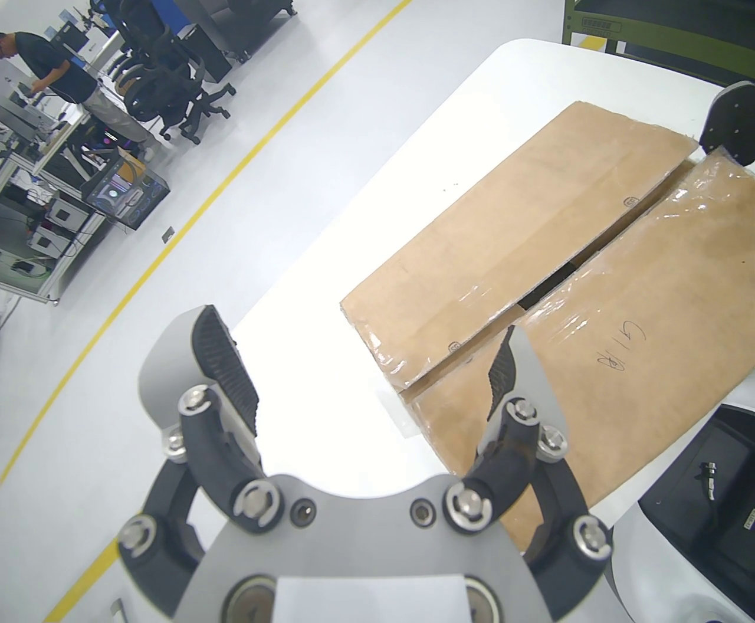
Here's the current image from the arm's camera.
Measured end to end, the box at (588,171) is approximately 30.8 centimeters.
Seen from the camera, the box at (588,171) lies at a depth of 22.3 centimeters.
